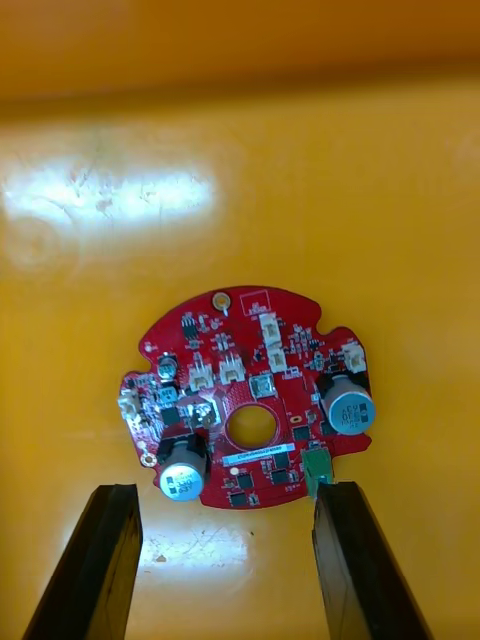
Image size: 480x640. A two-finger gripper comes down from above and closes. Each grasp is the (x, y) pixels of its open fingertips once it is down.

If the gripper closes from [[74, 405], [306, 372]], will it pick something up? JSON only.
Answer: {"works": false, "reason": "finger_hits_object"}

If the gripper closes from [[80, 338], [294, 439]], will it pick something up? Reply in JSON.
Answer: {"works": false, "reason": "slips"}

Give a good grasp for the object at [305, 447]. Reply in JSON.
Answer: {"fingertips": [[202, 264], [208, 496]]}

